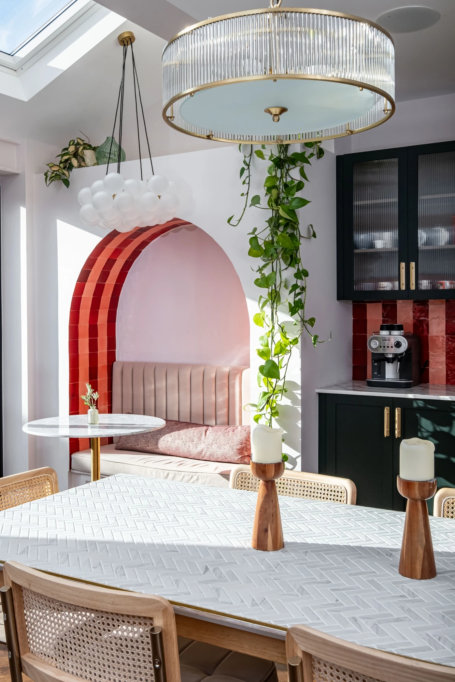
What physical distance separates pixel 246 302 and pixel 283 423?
3.12 ft

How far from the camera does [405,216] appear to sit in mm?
3986

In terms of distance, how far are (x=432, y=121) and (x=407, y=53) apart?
0.88 meters

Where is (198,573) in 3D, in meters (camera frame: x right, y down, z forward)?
(-0.07, 0.59, 1.61)

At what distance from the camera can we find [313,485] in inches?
94.3

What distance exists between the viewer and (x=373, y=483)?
377cm

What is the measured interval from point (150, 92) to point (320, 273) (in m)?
1.87

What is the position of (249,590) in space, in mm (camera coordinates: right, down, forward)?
(51, 595, 1499)

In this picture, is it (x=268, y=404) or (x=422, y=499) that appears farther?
(x=268, y=404)

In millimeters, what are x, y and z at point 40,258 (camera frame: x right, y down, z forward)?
(-1392, -612, 4680)

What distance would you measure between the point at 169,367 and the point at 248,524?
9.71 feet

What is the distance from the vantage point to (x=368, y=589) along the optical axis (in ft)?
4.96

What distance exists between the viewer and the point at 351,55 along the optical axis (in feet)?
4.54

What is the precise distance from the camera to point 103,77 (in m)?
4.29

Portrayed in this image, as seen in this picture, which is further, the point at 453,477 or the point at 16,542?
the point at 453,477

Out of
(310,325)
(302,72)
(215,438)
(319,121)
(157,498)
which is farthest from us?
(215,438)

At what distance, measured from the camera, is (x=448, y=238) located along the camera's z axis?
3.87 meters

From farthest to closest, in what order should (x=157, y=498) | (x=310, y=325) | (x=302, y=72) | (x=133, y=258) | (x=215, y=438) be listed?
(x=133, y=258), (x=215, y=438), (x=310, y=325), (x=157, y=498), (x=302, y=72)

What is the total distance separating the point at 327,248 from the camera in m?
4.04

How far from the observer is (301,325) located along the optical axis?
11.8 ft

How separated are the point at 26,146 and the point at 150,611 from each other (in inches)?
161

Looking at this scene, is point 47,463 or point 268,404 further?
point 47,463

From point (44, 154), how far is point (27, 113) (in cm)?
40
